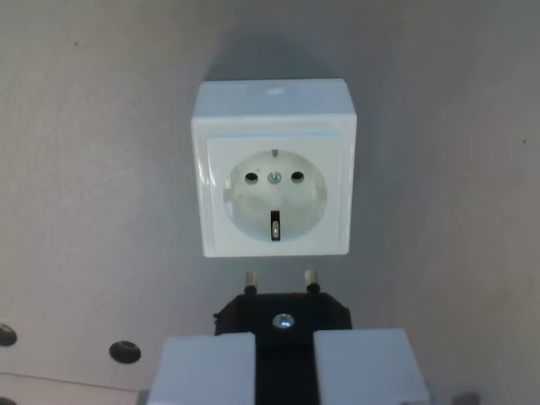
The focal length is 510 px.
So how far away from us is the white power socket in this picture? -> 0.201 m
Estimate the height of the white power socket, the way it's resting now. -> 0.051 m
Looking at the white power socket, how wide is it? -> 0.059 m
